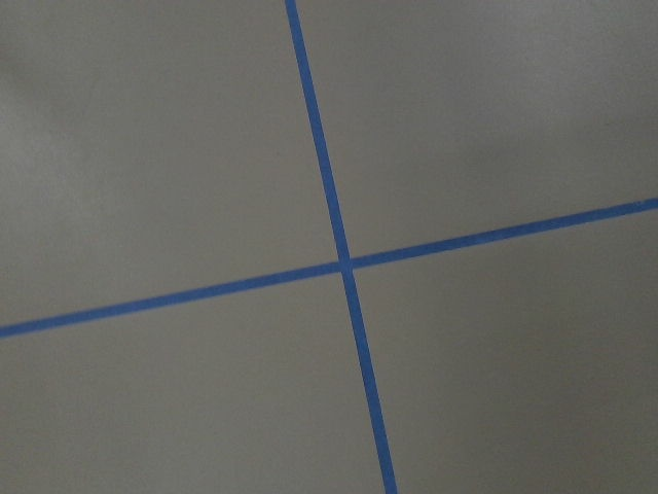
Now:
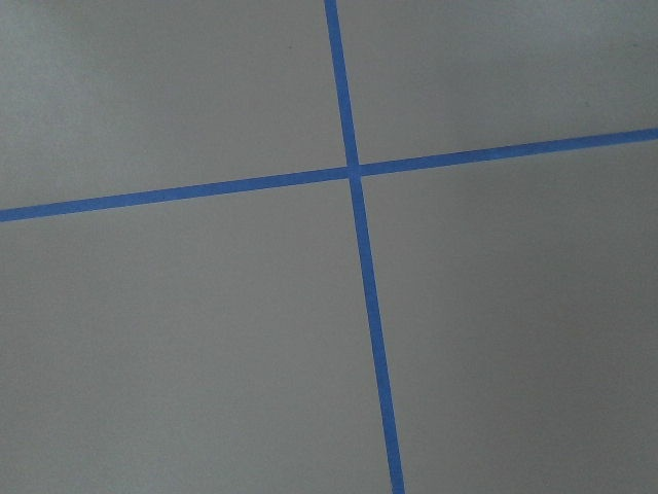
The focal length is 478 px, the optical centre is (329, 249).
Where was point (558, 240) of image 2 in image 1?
[548, 319]
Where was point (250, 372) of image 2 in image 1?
[257, 469]
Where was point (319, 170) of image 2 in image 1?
[312, 266]
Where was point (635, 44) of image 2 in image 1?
[606, 124]
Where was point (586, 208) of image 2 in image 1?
[573, 286]
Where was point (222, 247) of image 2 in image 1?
[224, 347]
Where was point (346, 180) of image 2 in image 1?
[339, 274]
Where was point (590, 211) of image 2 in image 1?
[577, 288]
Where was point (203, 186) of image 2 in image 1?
[203, 289]
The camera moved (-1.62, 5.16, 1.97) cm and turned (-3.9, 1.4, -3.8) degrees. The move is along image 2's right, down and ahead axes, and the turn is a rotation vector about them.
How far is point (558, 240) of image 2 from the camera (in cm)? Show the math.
Match in image 1: (548, 319)
Lens distortion: small
Corrected for the turn = (548, 319) rotated by (3.9, -1.4, 3.8) degrees = (528, 299)
Parallax in y = 299 − 240 = 59 px
Pixels from centre = 299 − 249 = 50 px
Depth = (focal length × move down − pixels from centre × move ahead) ÷ parallax = (478 × 5.16 − 50 × 1.97) ÷ 59 = (2466.48 − 98.5) ÷ 59 = 2367.98 ÷ 59 = 40.1 cm
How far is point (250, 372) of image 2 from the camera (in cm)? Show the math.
Match in image 1: (257, 469)
Lens distortion: small
Corrected for the turn = (257, 469) rotated by (3.9, -1.4, 3.8) degrees = (234, 426)
Parallax in y = 426 − 372 = 54 px
Pixels from centre = 426 − 249 = 177 px
Depth = (focal length × move down − pixels from centre × move ahead) ÷ parallax = (478 × 5.16 − 177 × 1.97) ÷ 54 = (2466.48 − 348.69) ÷ 54 = 2117.79 ÷ 54 = 39.2 cm
